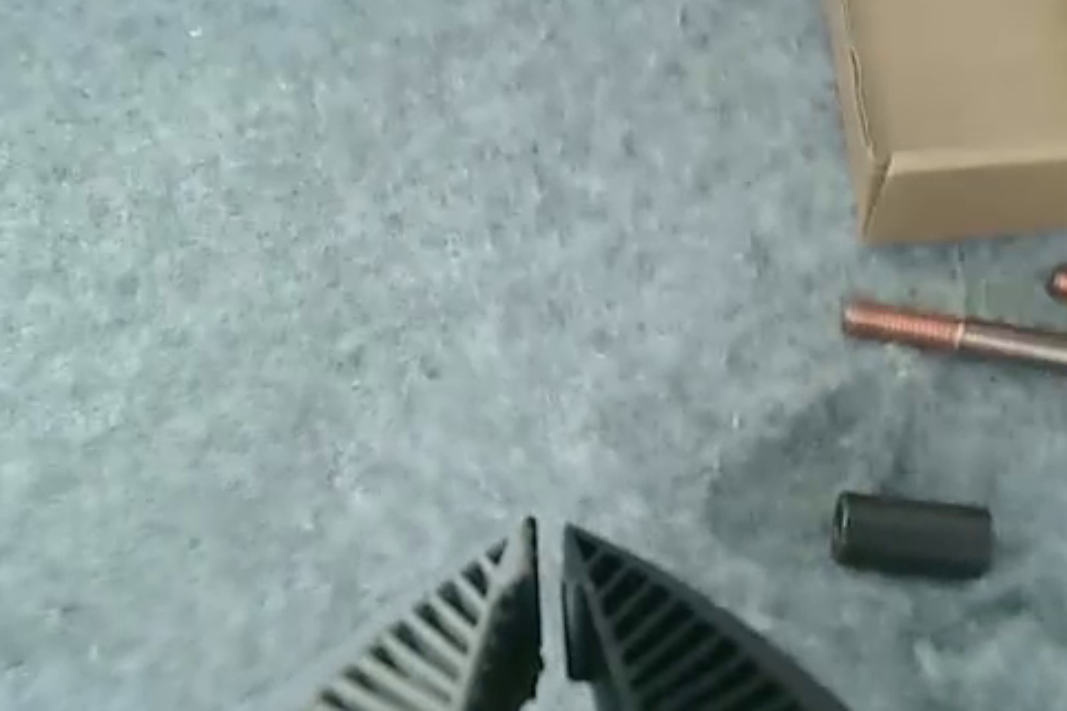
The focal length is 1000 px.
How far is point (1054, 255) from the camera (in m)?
0.239
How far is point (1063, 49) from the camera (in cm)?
25.3
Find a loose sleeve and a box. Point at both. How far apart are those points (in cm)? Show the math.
Loose sleeve: pixel (913, 537), depth: about 21.5 cm
Box: pixel (1045, 193), depth: about 22.6 cm
Gap across the image: about 8.3 cm
Depth gap = 22.6 - 21.5 = 1.1 cm
Distance = sqrt(gap across the image^2 + depth gap^2) = sqrt(8.3^2 + 1.1^2) = 8.4 cm
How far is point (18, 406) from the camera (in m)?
0.245
